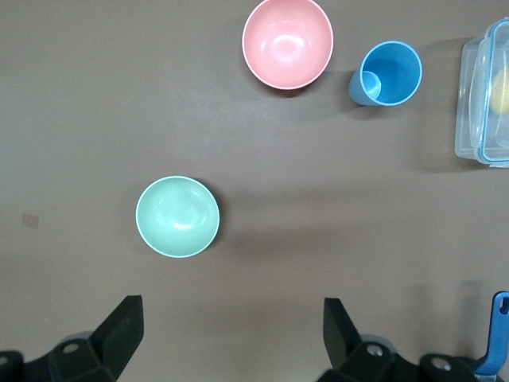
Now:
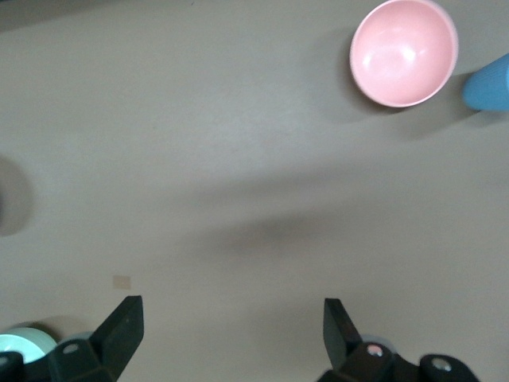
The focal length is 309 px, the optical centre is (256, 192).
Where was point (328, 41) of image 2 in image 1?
[234, 25]
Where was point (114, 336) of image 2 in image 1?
on the gripper
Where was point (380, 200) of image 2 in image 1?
[268, 173]
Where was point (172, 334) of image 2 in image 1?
[73, 275]
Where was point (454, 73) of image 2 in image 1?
[342, 69]
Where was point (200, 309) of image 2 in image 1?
[99, 255]
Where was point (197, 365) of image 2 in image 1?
[93, 306]
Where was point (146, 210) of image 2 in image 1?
[59, 157]
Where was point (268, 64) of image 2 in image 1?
[179, 38]
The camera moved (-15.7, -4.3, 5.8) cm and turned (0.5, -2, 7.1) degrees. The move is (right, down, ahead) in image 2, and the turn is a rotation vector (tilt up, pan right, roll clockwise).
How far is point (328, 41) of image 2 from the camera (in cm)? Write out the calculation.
Match in image 1: (234, 25)
Lens distortion: small
With the camera's turn undone = (234, 25) rotated by (-0.5, 2, -7.1) degrees = (225, 32)
Shift in x = 225 − 328 = -103 px
Pixels from centre = 225 − 256 = -31 px
Depth = (focal length × move right − pixels from centre × move ahead) / shift = (309 × (-15.7) − (-31) × 5.8) / (-103) = (-4851.3 − (-179.8)) / (-103) = -4671.5 / (-103) = 45.4 cm
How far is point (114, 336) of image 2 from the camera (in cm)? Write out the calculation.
Match in image 1: it moves with the camera, so can't triangulate
Estimated depth ≈ 11.8 cm
